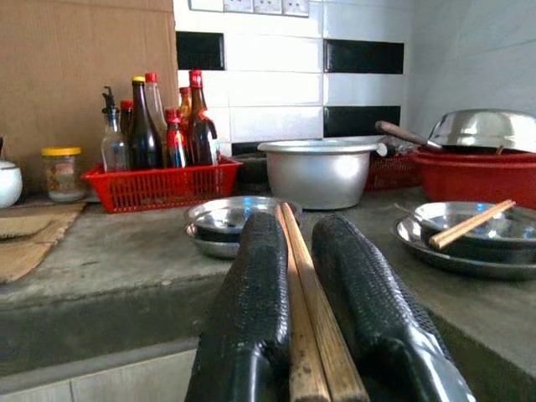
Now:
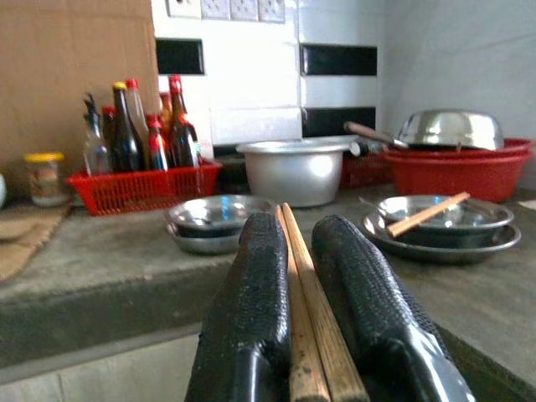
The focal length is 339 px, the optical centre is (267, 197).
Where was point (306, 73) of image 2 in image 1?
[330, 70]
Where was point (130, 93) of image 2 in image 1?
[149, 87]
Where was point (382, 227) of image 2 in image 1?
[417, 234]
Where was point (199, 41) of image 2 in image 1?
[221, 35]
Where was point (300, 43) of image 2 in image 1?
[323, 39]
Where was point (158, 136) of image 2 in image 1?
[177, 132]
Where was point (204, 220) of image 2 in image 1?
[225, 222]
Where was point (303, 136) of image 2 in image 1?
[325, 136]
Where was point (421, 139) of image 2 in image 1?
[455, 140]
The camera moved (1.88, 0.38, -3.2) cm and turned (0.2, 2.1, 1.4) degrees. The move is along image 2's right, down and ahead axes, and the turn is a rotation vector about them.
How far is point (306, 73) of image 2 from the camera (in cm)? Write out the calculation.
In image 1: (330, 70)
Lens distortion: small
With the camera's turn undone = (330, 70) rotated by (-0.2, -2.1, -1.4) degrees = (314, 71)
Shift in x = 314 − 306 = 8 px, too small to triangulate
Depth by eye ≈ 104.2 cm
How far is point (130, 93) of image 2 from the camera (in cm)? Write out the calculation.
In image 1: (149, 87)
Lens distortion: small
With the camera's turn undone = (149, 87) rotated by (-0.2, -2.1, -1.4) degrees = (132, 90)
Shift in y = 90 − 93 = -3 px, too small to triangulate
Depth by eye ≈ 74.9 cm
